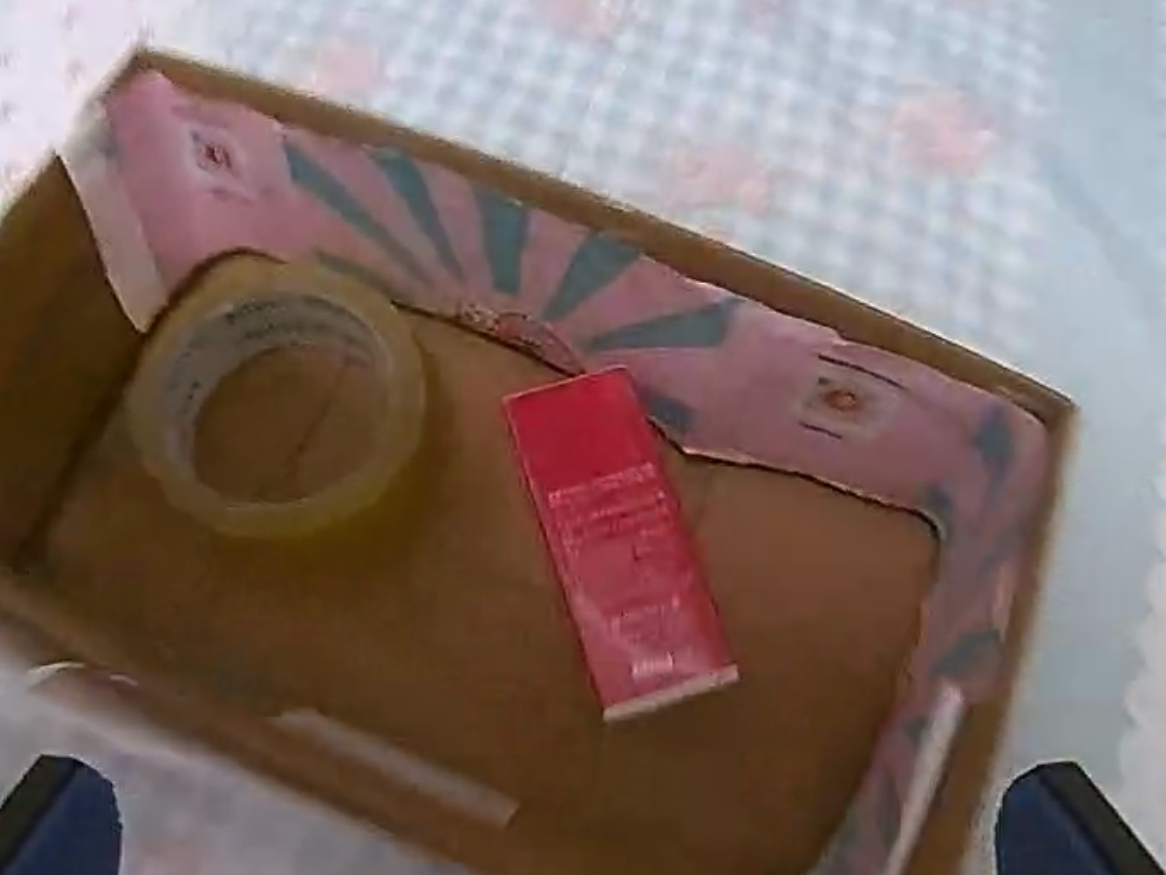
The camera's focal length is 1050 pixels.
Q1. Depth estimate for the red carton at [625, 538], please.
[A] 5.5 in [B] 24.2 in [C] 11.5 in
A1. C

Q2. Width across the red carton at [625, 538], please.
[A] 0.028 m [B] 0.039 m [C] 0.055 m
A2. B

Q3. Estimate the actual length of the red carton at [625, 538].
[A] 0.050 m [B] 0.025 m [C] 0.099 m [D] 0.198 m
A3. C

